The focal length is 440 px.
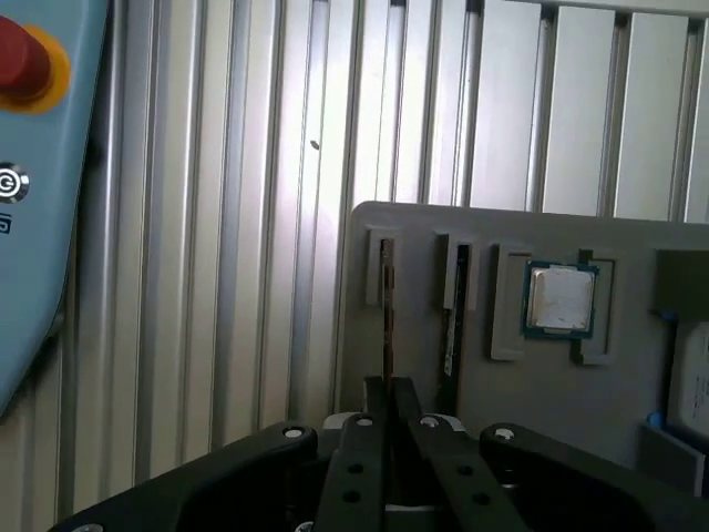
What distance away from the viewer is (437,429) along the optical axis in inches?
4.51

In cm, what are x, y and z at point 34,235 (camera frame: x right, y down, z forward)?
(-14.1, -1.6, 19.1)

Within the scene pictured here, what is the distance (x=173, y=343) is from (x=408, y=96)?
177 mm

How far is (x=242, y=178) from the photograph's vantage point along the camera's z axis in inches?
8.84

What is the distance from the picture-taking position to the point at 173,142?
0.729ft

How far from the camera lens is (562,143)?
9.01 inches

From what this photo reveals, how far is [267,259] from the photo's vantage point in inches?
8.96

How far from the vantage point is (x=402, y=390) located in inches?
5.73

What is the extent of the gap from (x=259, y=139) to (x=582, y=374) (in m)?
0.208

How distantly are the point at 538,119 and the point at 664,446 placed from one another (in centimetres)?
17.6

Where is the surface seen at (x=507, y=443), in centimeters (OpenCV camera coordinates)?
(3.8, 4.3, 10.8)

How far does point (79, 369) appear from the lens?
0.745 feet

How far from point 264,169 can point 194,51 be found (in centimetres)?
6.9

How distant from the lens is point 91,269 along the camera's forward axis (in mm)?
224

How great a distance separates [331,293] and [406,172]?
0.242ft

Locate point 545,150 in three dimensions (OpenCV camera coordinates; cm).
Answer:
(10.0, -6.4, 22.9)

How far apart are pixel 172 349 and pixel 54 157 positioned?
105mm

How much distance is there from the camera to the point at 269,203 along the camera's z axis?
0.743 feet
